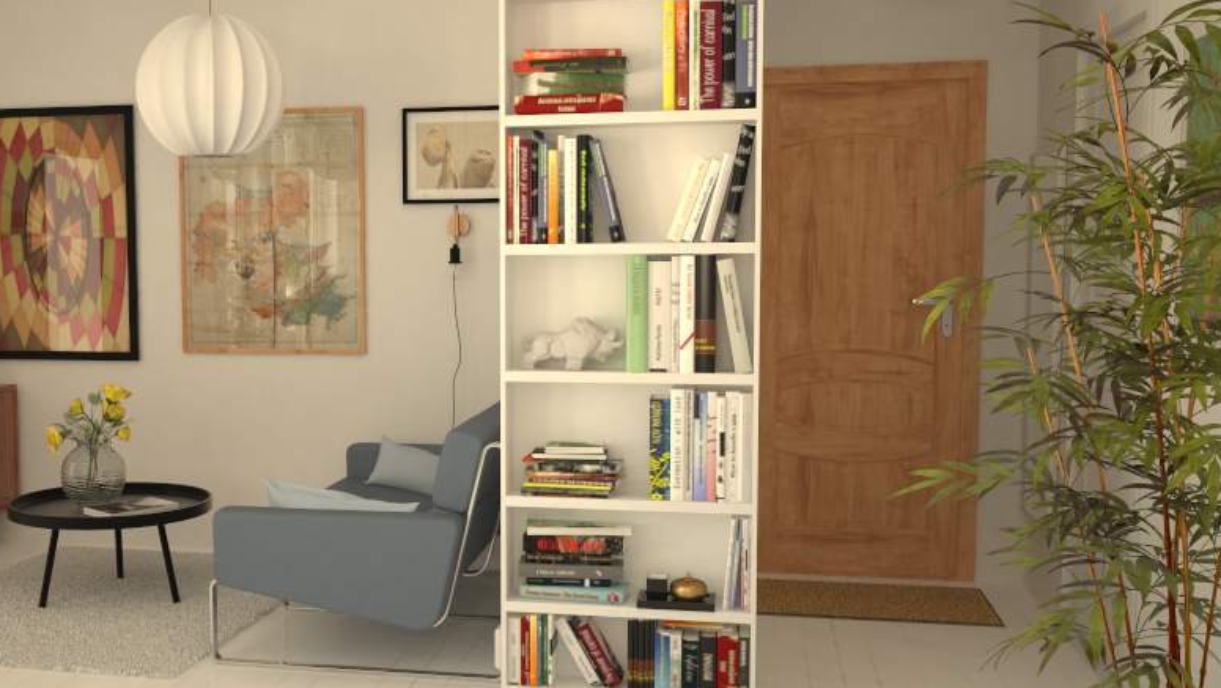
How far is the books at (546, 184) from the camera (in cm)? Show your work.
Endpoints: (548, 139), (548, 243)
Real span ≈ 29.5 cm
Span in pixels = 243 - 139 = 104 px
Focal length ≈ 1400 px
Distance = focal length * real span / span in pixels = 1400 * 29.5 / 104 = 397.1 cm
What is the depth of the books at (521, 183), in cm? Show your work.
Endpoints: (522, 137), (522, 243)
Real span ≈ 30.5 cm
Span in pixels = 243 - 137 = 106 px
Distance = focal length * real span / span in pixels = 1400 * 30.5 / 106 = 402.8 cm
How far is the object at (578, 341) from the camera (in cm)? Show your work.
Endpoints: (520, 366), (614, 331)
Real span ≈ 28.6 cm
Span in pixels = sqrt((614 - 520)^2 + (366 - 331)^2) = 100 px
Distance = focal length * real span / span in pixels = 1400 * 28.6 / 100 = 400.4 cm
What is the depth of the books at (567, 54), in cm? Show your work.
Endpoints: (523, 55), (623, 54)
Real span ≈ 28.3 cm
Span in pixels = sqrt((623 - 523)^2 + (55 - 54)^2) = 100 px
Distance = focal length * real span / span in pixels = 1400 * 28.3 / 100 = 396.2 cm
